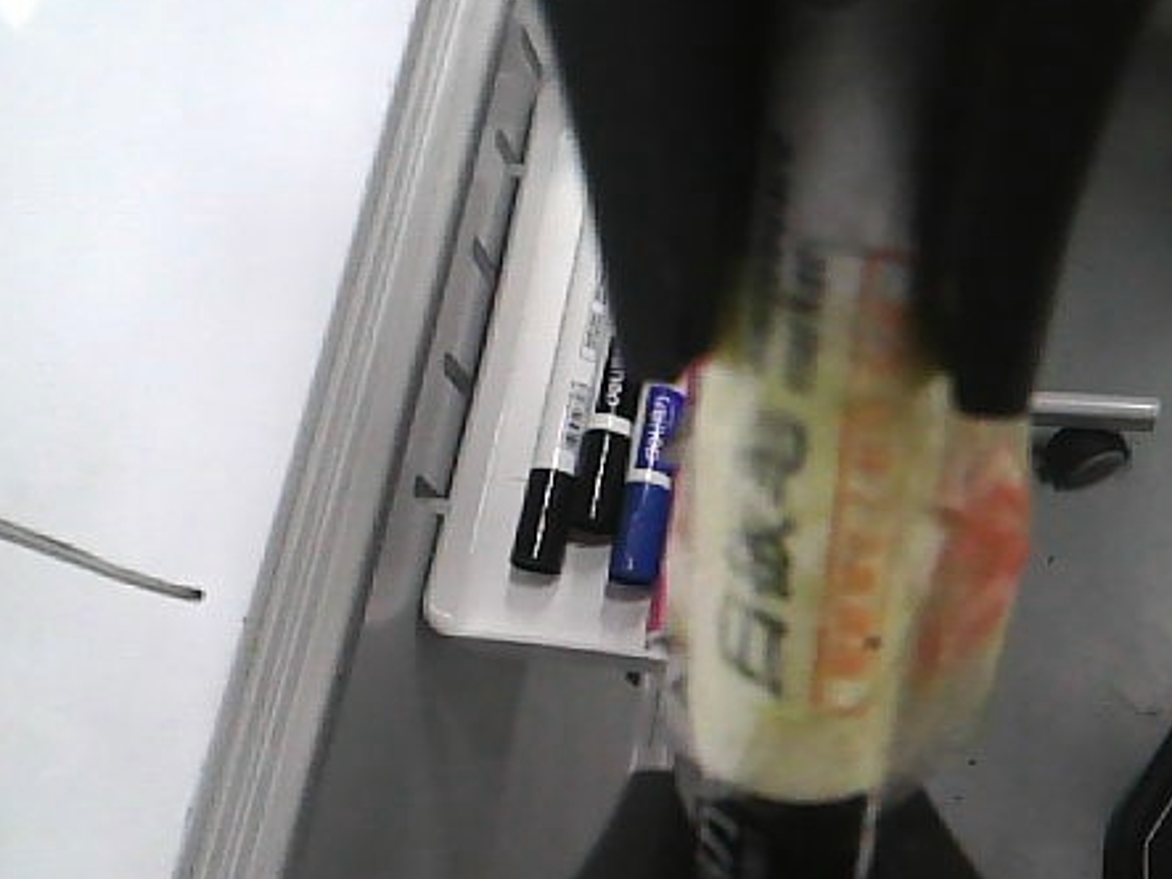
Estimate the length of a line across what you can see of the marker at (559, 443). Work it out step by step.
Physical span ≈ 8.0 cm
Endpoints: (534, 569), (582, 330)
Span in pixels = √((582 − 534)² + (569 − 330)²) = 244 px
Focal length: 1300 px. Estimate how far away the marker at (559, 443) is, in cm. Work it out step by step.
Distance from the camera = focal length × physical span ÷ span in pixels = 1300 × 8.0 ÷ 244 = 42.6 cm
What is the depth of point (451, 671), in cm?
41.0
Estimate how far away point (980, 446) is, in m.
0.091
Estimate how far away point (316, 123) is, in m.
0.259
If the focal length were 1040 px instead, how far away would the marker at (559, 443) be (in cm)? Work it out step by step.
Distance from the camera = focal length × physical span ÷ span in pixels = 1040 × 8.0 ÷ 244 = 34.1 cm
